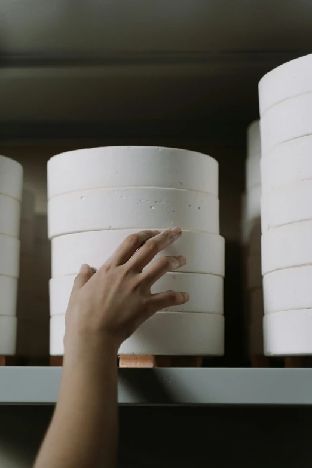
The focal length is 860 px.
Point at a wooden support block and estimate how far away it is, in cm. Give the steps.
Pixel: (137, 360)
Edges: (119, 360), (155, 361)
Size in pixels = √((155 - 119)² + (361 - 360)²) = 36 px
Actual size ≈ 5.8 cm
Depth = focal length × actual size / size in pixels = 860 × 5.8 / 36 = 138.6 cm
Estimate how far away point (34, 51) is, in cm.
163.2
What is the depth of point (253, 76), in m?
1.693
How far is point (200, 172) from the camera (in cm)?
143.0
